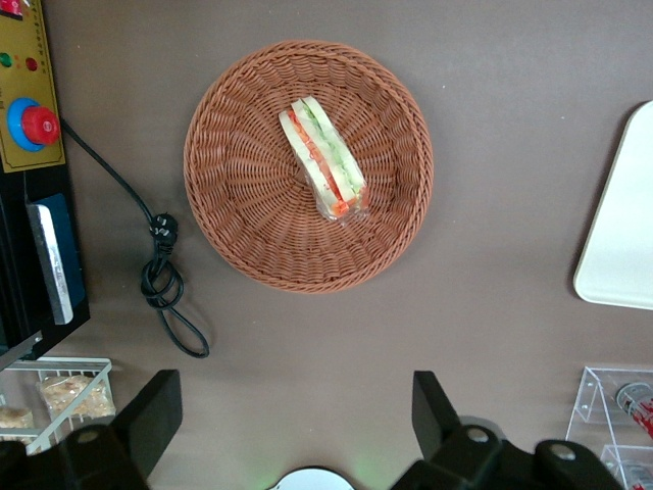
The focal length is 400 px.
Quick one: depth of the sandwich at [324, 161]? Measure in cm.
41.4
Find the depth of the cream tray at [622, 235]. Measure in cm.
51.3
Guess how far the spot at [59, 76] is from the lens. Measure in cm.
49.1
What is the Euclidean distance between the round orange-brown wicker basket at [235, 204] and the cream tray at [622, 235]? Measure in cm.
50.9
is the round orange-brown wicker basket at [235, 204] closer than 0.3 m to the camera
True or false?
false
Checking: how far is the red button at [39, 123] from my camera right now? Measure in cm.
44.2
